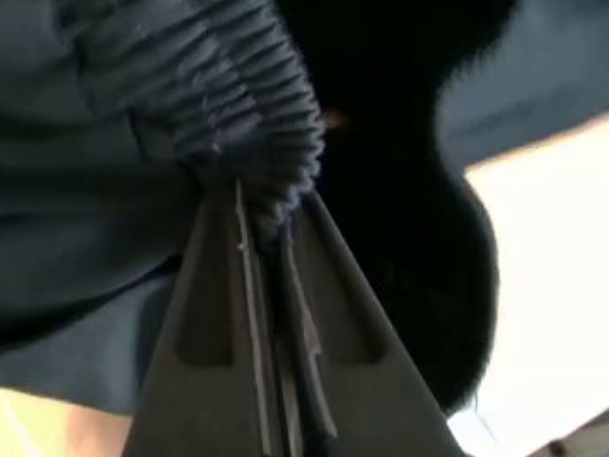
The surface at (x=606, y=335) sits 1.4 m from the camera.
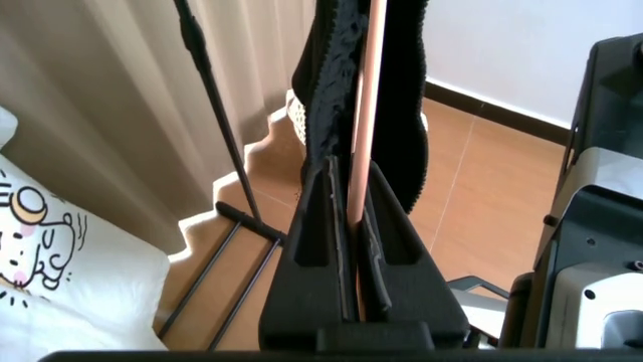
The surface at (x=249, y=289) sits 1.1 m from the camera.
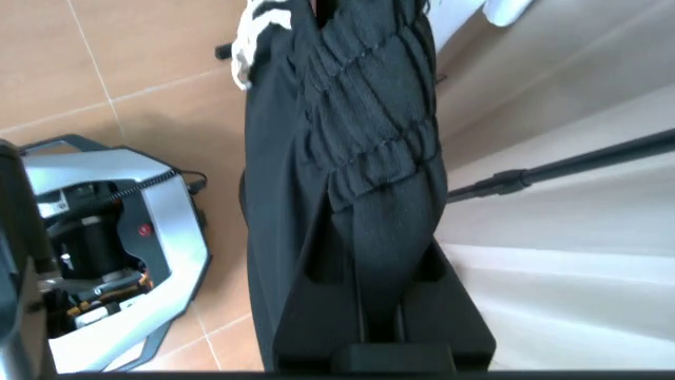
The surface at (x=142, y=78) sits 1.2 m from the camera.
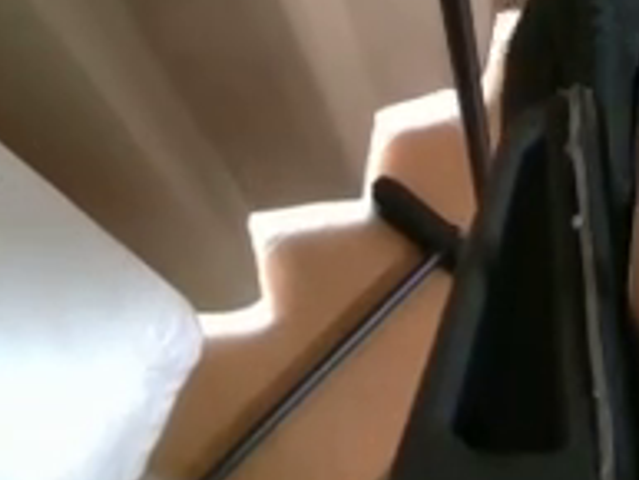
The surface at (x=84, y=322) sits 0.8 m from the camera.
